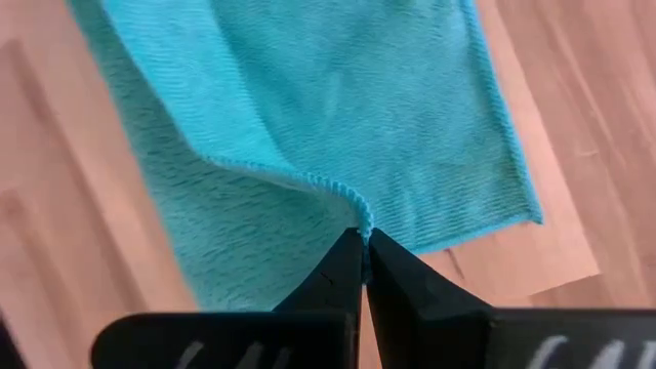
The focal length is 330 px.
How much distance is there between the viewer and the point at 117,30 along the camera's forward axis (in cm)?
15.1

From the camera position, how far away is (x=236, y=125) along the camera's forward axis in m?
0.156

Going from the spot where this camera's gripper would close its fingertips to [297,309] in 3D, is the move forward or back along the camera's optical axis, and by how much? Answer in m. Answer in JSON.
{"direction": "back", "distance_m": 0.051}

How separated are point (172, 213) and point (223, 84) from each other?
0.234 ft

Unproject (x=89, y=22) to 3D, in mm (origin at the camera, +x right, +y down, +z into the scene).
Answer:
(-122, -82, 164)

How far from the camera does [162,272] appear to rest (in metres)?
0.177

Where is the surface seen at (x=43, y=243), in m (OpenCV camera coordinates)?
(-0.164, 0.033, 0.185)

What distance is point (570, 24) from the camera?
0.136 m

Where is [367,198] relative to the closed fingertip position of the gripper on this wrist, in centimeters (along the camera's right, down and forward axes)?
(0.5, -1.2, 4.7)

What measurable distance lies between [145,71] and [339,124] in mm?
93

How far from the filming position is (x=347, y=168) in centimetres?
15.6

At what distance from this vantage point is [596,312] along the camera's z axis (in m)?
0.035

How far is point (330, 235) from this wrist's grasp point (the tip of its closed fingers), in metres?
0.050

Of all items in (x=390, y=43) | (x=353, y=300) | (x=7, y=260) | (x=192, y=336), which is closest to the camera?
(x=192, y=336)

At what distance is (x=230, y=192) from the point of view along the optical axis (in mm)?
164

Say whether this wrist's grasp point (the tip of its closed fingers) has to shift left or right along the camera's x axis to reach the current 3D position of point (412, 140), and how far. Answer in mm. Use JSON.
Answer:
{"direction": "right", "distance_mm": 25}

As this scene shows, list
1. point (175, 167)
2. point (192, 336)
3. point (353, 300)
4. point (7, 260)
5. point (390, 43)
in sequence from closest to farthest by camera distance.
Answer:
point (192, 336) < point (353, 300) < point (390, 43) < point (175, 167) < point (7, 260)

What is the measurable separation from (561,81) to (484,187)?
0.054m

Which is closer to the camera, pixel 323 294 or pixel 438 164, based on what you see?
pixel 323 294

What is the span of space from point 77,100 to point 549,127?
0.755 feet

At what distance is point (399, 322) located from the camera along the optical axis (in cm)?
6.6

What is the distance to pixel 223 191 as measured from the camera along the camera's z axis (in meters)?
0.165

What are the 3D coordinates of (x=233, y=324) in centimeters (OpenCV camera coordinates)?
(-1.1, 1.5, 3.4)

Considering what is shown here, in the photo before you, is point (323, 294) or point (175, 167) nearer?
point (323, 294)

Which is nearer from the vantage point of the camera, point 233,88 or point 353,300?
point 353,300

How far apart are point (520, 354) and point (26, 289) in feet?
0.842

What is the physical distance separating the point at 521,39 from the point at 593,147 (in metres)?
0.056
